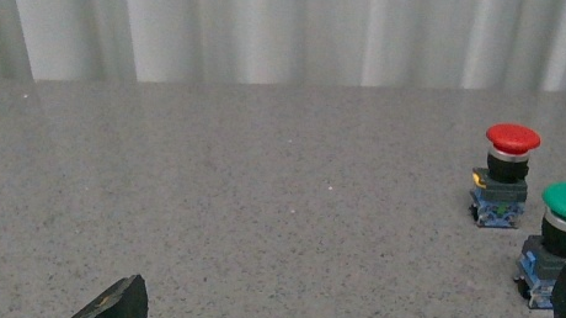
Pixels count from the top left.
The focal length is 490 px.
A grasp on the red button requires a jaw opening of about 3 centimeters.
